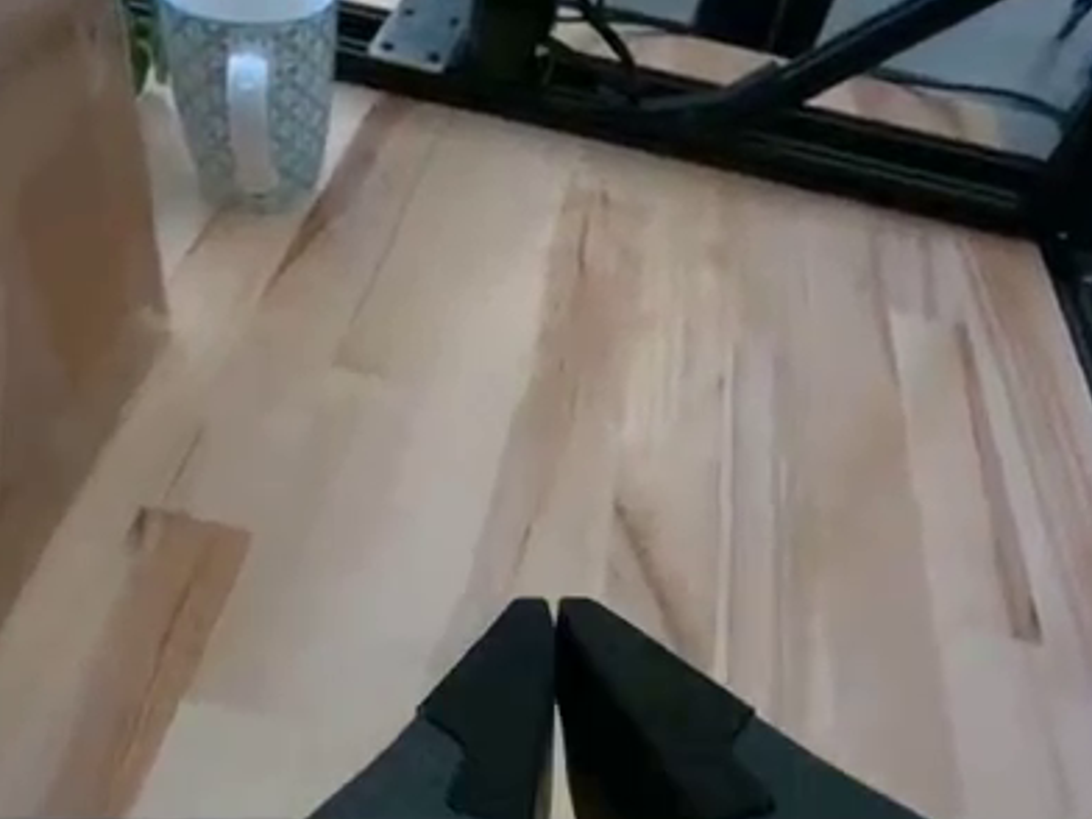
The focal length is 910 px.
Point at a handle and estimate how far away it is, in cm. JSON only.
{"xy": [252, 68], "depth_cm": 40.8}
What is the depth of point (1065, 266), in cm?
54.8
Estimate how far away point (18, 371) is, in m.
0.294
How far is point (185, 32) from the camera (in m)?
0.406
